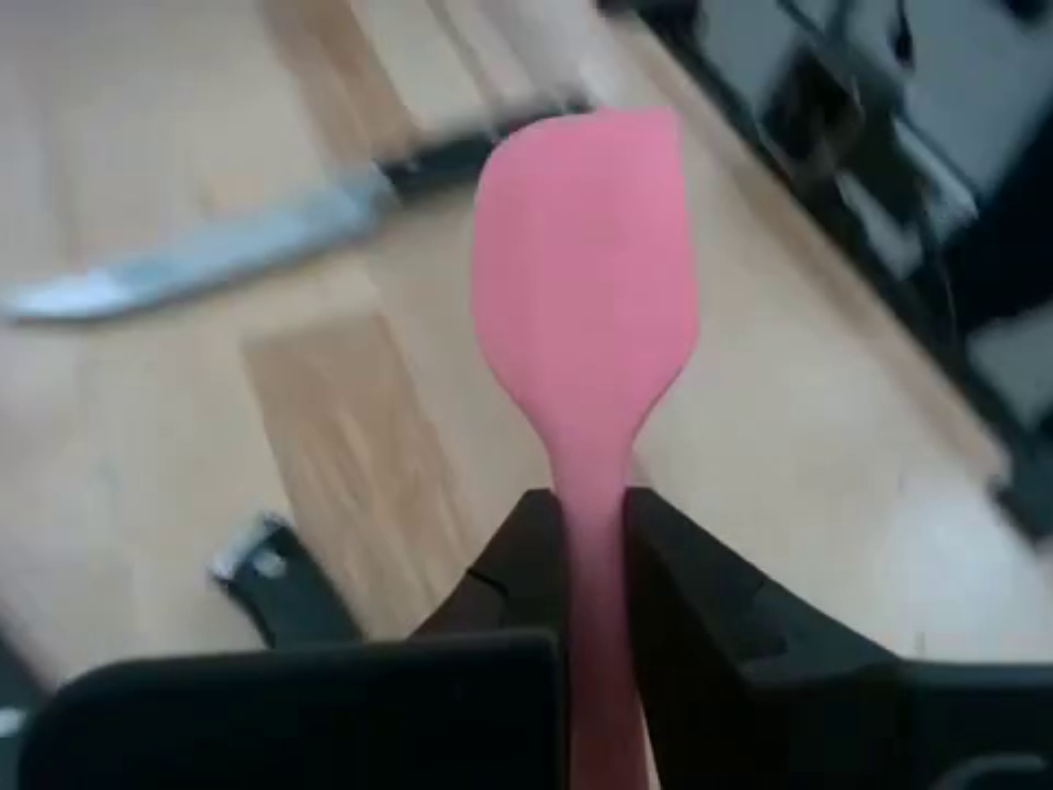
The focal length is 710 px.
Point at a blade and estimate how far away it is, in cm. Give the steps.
Pixel: (259, 242)
Opposite edges: (27, 320), (391, 193)
Size in pixels = √((391 − 27)² + (320 − 193)²) = 386 px
Actual size ≈ 11.9 cm
Depth = focal length × actual size ÷ size in pixels = 710 × 11.9 ÷ 386 = 21.9 cm
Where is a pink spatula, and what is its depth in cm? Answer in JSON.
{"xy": [580, 255], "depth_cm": 10.1}
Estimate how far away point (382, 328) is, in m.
0.231
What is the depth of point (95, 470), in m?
0.189
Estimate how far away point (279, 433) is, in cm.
20.4
